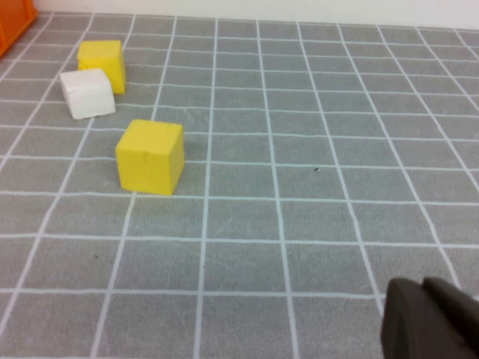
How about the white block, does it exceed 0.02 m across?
yes
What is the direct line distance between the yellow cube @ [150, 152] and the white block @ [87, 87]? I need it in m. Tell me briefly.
distance from the yellow cube @ [150, 152] to the white block @ [87, 87] is roughly 0.114 m
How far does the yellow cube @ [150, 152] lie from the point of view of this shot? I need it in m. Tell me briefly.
From the lens, the yellow cube @ [150, 152] is about 0.285 m away.
